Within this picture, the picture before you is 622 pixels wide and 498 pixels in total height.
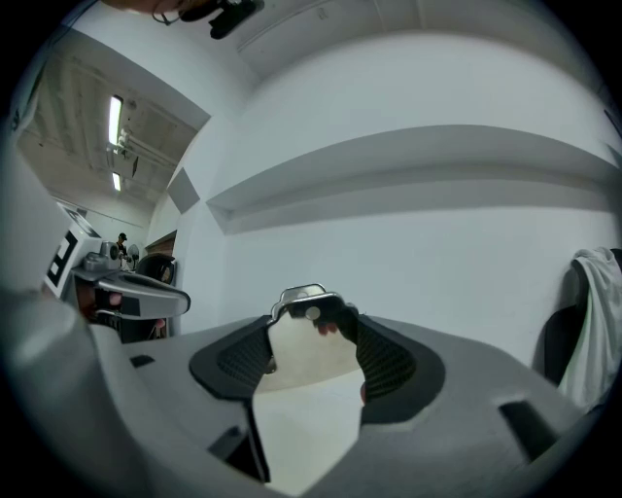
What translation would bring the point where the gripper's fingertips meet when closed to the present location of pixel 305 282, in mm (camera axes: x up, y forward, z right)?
(-71, 375, -15)

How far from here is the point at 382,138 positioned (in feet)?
1.015

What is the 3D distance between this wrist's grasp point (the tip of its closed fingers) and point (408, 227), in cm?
39.9

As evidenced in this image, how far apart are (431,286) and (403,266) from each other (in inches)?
3.52

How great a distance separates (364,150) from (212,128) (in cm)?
97.2

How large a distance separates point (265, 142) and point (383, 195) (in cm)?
51.0

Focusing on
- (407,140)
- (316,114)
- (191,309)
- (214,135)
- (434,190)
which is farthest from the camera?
(214,135)

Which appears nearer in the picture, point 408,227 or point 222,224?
point 408,227

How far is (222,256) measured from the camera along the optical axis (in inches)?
29.63

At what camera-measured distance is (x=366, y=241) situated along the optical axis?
418 millimetres

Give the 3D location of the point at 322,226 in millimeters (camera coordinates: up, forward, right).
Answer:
(67, 499, 35)

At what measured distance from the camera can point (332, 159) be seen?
40.7 centimetres

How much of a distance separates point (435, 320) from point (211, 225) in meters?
1.020

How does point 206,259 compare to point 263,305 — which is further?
point 206,259

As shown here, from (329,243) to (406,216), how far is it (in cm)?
24.8

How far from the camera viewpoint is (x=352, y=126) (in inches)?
13.25

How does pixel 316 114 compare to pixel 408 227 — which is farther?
pixel 316 114

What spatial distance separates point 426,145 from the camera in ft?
0.963

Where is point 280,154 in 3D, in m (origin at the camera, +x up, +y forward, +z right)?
(0.313, 0.450, -0.109)

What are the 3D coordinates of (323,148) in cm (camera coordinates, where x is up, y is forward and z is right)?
(27.4, 36.8, 3.1)

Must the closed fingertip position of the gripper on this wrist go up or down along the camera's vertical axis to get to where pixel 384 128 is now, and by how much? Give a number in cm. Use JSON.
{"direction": "up", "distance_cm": 34.8}

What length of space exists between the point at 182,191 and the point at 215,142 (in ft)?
1.200

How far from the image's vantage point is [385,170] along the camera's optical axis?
0.431 meters

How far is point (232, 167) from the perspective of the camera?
61.2 cm

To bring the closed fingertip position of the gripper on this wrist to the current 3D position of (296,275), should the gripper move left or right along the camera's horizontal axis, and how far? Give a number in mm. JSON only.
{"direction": "left", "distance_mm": 46}

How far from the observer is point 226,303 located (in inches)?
25.84

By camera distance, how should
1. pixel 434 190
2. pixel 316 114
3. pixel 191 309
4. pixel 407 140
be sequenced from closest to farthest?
pixel 407 140
pixel 434 190
pixel 316 114
pixel 191 309
